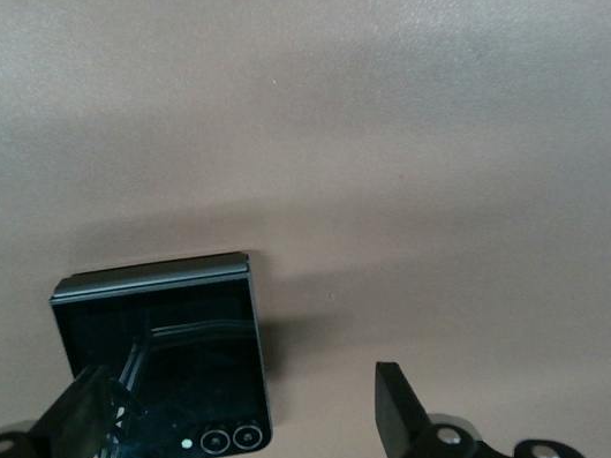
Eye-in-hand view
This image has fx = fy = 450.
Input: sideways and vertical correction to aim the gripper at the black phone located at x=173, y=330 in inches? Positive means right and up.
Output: (-1.0, +0.6)
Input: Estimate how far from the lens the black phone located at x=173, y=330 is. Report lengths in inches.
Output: 6.5
